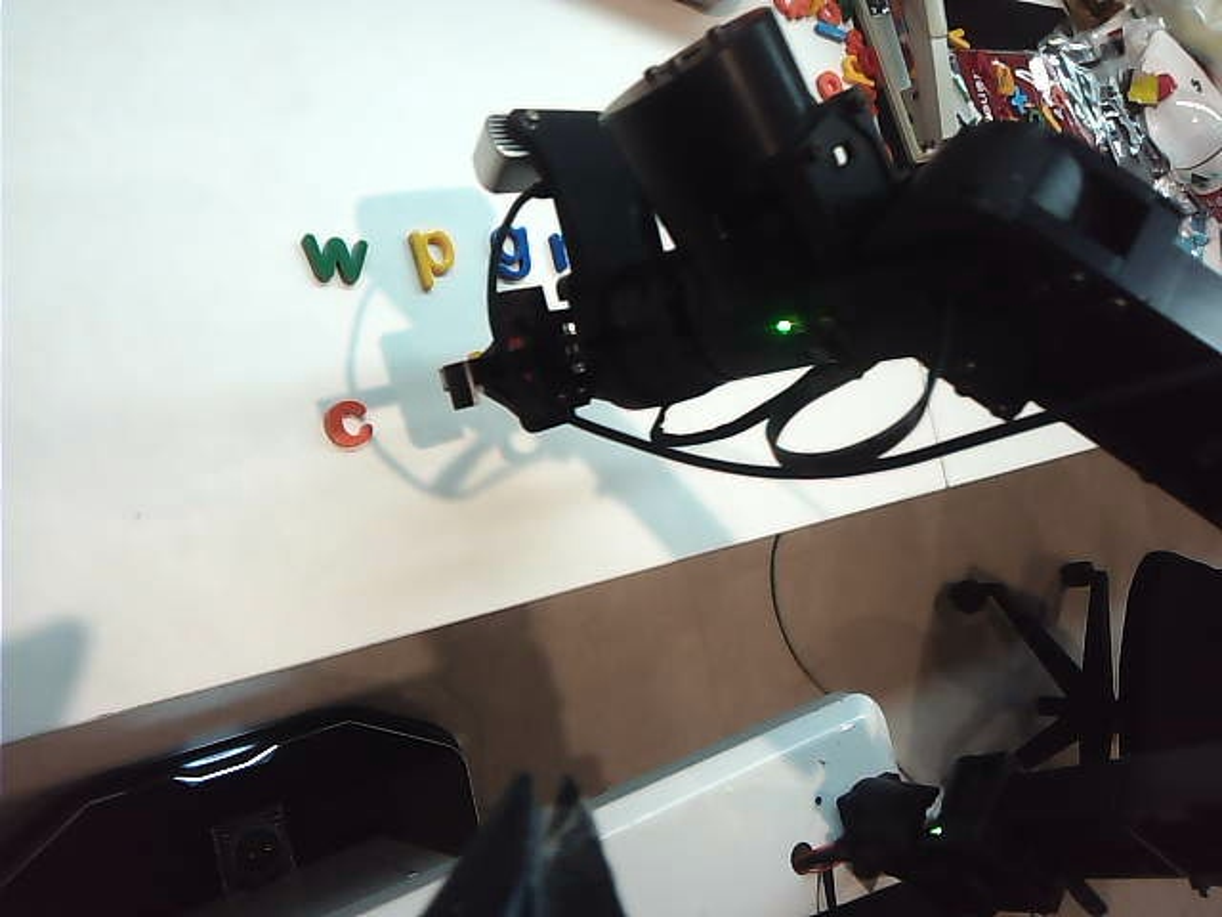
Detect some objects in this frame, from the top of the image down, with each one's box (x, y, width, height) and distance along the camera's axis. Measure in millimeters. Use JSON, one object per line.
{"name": "yellow letter p", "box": [409, 229, 45, 63], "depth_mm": 487}
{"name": "green letter w", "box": [302, 235, 65, 50], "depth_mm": 453}

